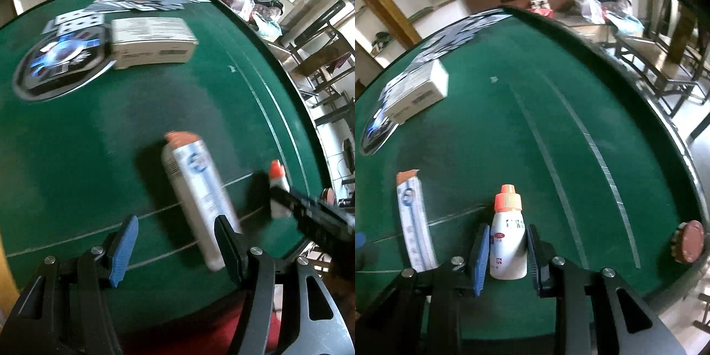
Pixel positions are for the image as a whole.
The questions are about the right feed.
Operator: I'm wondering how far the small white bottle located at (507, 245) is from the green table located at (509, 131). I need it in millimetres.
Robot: about 113 millimetres
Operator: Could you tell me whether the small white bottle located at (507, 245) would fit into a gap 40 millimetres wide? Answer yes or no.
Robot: yes
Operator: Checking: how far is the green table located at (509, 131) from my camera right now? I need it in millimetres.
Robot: about 167 millimetres
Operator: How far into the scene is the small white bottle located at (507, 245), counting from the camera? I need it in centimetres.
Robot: about 10.6 centimetres
